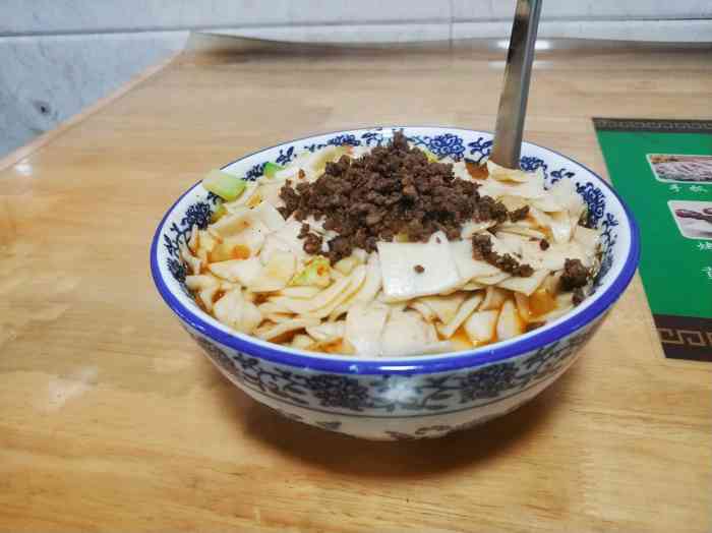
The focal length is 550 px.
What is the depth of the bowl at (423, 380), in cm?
27.3
